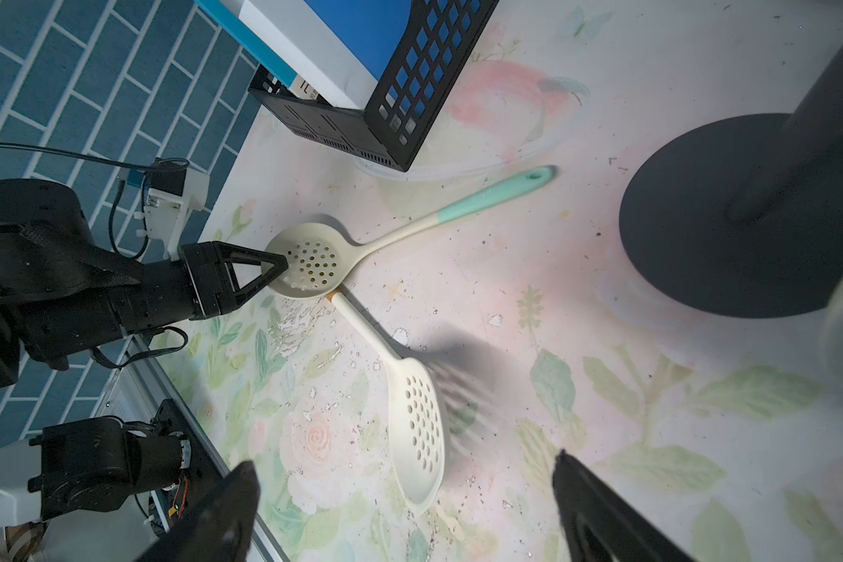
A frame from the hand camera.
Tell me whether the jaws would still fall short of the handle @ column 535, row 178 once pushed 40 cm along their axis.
No.
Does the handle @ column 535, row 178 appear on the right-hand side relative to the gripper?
Yes.
